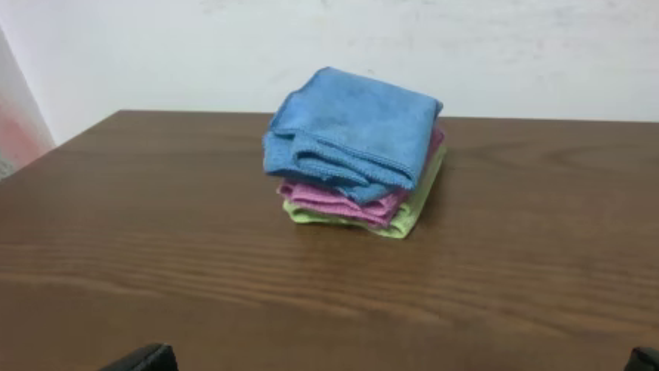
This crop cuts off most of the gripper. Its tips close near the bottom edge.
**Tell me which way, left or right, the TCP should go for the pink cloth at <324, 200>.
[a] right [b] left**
[b] left

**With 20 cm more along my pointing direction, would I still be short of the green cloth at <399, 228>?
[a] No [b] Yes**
[b] Yes

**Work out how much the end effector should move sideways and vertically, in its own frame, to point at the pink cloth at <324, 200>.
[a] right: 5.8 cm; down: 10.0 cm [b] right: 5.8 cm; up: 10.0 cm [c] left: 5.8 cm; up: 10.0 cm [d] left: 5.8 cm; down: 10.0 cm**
[d] left: 5.8 cm; down: 10.0 cm

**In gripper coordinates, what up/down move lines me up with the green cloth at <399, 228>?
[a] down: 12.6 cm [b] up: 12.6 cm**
[a] down: 12.6 cm

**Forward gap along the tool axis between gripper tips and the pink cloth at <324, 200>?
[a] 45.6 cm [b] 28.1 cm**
[b] 28.1 cm

